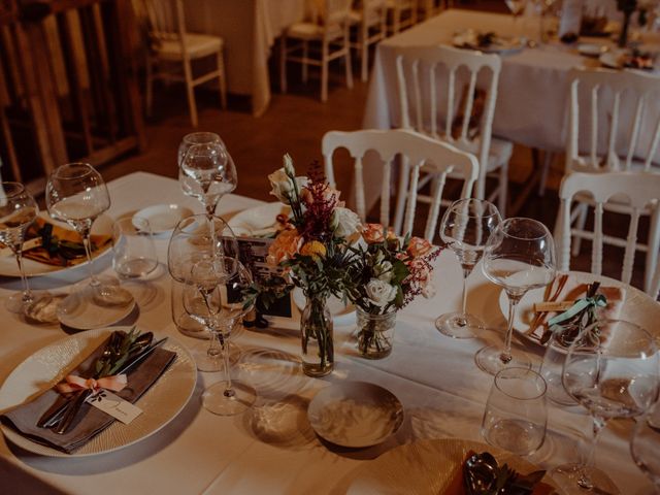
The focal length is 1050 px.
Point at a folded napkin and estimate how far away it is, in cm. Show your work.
Location: (580, 293)
Edges: (529, 334), (625, 291)
Apparent size = sqrt((625 - 529)^2 + (334 - 291)^2) = 105 px
Real size ≈ 15.2 cm
Depth = focal length * real size / apparent size = 1050 * 15.2 / 105 = 152.0 cm
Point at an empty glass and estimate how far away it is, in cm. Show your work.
Location: (516, 275)
Edges: (495, 372), (528, 220)
Apparent size = sqrt((528 - 495)^2 + (372 - 220)^2) = 156 px
Real size ≈ 21.1 cm
Depth = focal length * real size / apparent size = 1050 * 21.1 / 156 = 142.0 cm
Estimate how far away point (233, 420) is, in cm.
133.5
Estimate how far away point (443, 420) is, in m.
1.335
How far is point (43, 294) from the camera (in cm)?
158.9
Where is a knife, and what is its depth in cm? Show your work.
Location: (68, 403)
Edges: (40, 427), (166, 337)
Apparent size = sqrt((166 - 40)^2 + (427 - 337)^2) = 155 px
Real size ≈ 19.3 cm
Depth = focal length * real size / apparent size = 1050 * 19.3 / 155 = 130.7 cm
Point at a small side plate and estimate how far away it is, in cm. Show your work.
Location: (355, 414)
Edges: (307, 413), (402, 415)
Apparent size = sqrt((402 - 307)^2 + (415 - 413)^2) = 95 px
Real size ≈ 12.1 cm
Depth = focal length * real size / apparent size = 1050 * 12.1 / 95 = 133.7 cm
